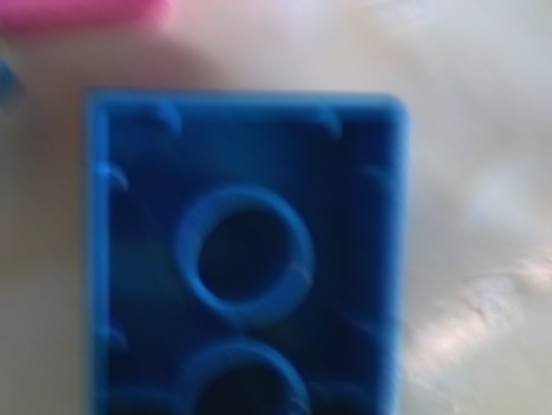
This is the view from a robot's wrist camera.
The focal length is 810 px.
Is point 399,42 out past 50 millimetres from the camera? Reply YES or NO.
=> YES.
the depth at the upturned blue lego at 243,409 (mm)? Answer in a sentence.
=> The z-distance from the camera to the upturned blue lego at 243,409 is 91 millimetres.
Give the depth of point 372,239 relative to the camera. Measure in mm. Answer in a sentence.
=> The camera's distance to point 372,239 comes out to 88 millimetres.
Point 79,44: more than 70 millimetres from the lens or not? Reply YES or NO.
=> YES.
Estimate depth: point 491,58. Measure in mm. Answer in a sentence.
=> The camera sees point 491,58 at a depth of 110 millimetres.
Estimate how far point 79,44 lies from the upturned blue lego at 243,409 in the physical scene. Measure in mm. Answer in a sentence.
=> The actual distance between the upturned blue lego at 243,409 and point 79,44 is close to 48 millimetres.
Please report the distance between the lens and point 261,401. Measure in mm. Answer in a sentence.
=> Measured from the camera, point 261,401 is 90 millimetres away.
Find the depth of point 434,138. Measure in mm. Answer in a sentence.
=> The camera's distance to point 434,138 comes out to 109 millimetres.
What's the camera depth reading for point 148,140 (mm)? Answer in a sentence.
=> By my estimate, point 148,140 is 90 millimetres from the camera.
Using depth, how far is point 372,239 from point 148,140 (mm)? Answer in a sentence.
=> The estimated distance from point 148,140 to point 372,239 is 27 millimetres.
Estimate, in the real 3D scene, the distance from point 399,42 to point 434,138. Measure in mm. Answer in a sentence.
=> The estimated distance from point 434,138 to point 399,42 is 13 millimetres.
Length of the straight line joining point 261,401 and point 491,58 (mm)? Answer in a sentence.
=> The direct distance between point 261,401 and point 491,58 works out to 54 millimetres.
